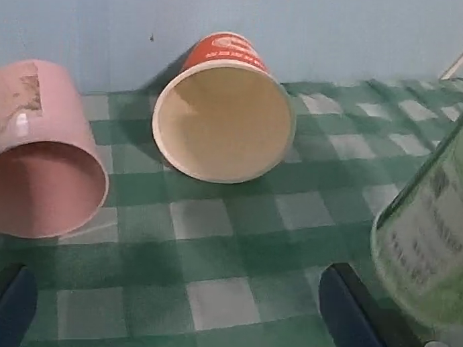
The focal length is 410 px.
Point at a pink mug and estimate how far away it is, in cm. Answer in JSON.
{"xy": [38, 171], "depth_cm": 25.9}
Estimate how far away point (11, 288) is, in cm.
9.7
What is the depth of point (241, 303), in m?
0.211
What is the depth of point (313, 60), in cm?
37.7
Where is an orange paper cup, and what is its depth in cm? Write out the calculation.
Position in the image: (225, 117)
Edges: (164, 157), (272, 77)
Size in the image = √((272 − 164)² + (157 − 77)²) = 134 px
True size ≈ 8.7 cm
Depth = focal length × true size / size in the image = 410 × 8.7 / 134 = 26.6 cm
